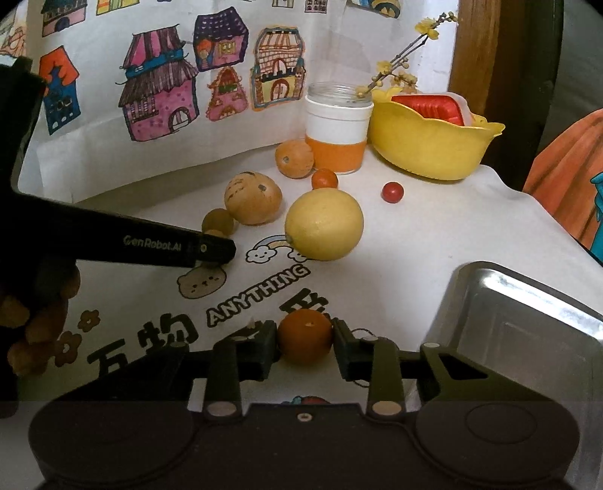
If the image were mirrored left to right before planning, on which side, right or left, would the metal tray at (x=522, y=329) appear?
Left.
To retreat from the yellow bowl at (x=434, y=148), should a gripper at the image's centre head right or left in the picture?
Left.
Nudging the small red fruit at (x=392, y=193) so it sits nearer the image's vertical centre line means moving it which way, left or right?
Left.
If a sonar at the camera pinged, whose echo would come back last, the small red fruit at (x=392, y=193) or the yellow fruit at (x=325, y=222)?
The small red fruit.
